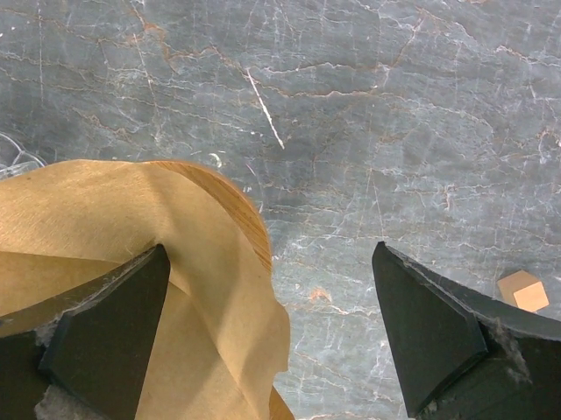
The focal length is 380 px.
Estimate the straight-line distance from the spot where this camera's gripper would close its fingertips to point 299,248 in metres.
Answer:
0.18

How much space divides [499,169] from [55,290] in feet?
1.09

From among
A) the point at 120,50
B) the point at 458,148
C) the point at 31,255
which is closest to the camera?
the point at 31,255

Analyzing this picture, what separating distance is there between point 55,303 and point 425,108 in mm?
296

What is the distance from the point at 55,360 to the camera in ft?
0.23

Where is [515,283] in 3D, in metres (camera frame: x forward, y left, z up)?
(0.331, -0.205, -0.064)

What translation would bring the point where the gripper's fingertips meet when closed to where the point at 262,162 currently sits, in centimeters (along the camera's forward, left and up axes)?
(16.3, 1.1, 5.6)

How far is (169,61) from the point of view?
0.29 m

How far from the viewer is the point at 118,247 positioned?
5.05 inches

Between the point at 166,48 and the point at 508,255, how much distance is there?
33.9cm

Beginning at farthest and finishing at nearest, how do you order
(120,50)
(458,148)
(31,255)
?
(458,148)
(120,50)
(31,255)

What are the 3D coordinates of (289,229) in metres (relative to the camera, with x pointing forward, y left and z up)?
(0.326, -0.008, -0.017)

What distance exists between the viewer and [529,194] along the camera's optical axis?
1.073 feet

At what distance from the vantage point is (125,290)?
10.4 cm

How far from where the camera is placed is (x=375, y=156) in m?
0.31

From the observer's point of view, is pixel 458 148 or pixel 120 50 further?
pixel 458 148

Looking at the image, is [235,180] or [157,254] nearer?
[157,254]

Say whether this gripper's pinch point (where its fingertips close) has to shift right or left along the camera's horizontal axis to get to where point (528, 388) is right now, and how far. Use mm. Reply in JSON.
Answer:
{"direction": "right", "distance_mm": 44}

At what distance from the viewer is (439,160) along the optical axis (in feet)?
1.04

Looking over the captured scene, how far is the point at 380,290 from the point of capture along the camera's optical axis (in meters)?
0.14

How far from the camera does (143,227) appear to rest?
130 mm

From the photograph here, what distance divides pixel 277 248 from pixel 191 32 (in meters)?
0.19

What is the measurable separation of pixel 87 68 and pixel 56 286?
23.1 cm

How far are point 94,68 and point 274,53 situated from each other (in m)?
0.14

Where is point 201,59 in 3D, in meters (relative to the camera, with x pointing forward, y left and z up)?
(0.292, 0.062, 0.116)

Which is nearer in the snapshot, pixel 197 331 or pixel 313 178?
pixel 197 331

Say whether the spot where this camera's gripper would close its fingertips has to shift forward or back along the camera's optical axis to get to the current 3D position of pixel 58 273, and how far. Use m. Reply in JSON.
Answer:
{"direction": "back", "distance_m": 0.028}
